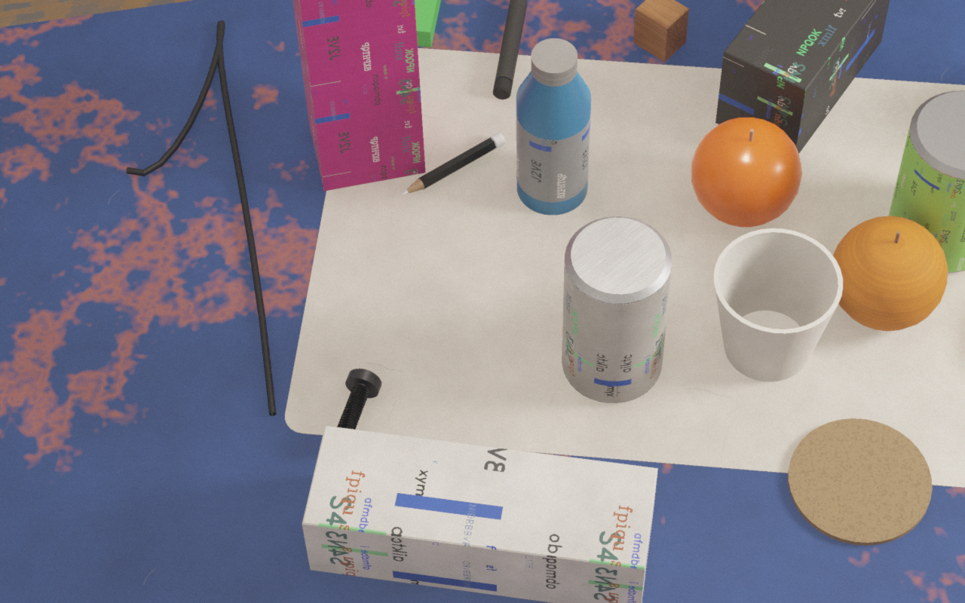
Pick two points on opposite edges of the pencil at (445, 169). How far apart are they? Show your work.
True size ≈ 8.4 cm
Opposite edges: (403, 194), (503, 137)
Apparent size = sqrt((503 - 403)^2 + (194 - 137)^2) = 115 px
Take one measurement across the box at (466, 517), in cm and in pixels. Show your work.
True size ≈ 20.6 cm
Opposite edges: (308, 497), (649, 541)
Apparent size = sqrt((649 - 308)^2 + (541 - 497)^2) = 344 px
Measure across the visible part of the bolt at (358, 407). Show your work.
True size ≈ 4.0 cm
Opposite edges: (355, 429), (366, 369)
Apparent size = sqrt((366 - 355)^2 + (429 - 369)^2) = 61 px
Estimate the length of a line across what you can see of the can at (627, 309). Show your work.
True size ≈ 6.4 cm
Opposite edges: (563, 308), (667, 311)
Apparent size = sqrt((667 - 563)^2 + (311 - 308)^2) = 104 px
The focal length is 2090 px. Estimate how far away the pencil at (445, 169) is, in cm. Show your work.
Depth = focal length * true size / apparent size = 2090 * 8.4 / 115 = 152.7 cm
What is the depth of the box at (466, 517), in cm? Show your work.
Depth = focal length * true size / apparent size = 2090 * 20.6 / 344 = 125.2 cm
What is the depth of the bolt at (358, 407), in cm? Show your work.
Depth = focal length * true size / apparent size = 2090 * 4.0 / 61 = 137.0 cm
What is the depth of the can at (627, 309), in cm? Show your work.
Depth = focal length * true size / apparent size = 2090 * 6.4 / 104 = 128.6 cm
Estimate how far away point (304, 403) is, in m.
1.367
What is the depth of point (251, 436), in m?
1.354
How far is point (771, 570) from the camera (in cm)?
129.2
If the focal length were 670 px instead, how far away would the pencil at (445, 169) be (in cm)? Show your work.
Depth = focal length * true size / apparent size = 670 * 8.4 / 115 = 48.9 cm
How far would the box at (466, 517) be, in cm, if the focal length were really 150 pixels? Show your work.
Depth = focal length * true size / apparent size = 150 * 20.6 / 344 = 9.0 cm
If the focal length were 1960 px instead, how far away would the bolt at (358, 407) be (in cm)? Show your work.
Depth = focal length * true size / apparent size = 1960 * 4.0 / 61 = 128.5 cm
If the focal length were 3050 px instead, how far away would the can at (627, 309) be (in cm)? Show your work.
Depth = focal length * true size / apparent size = 3050 * 6.4 / 104 = 187.7 cm
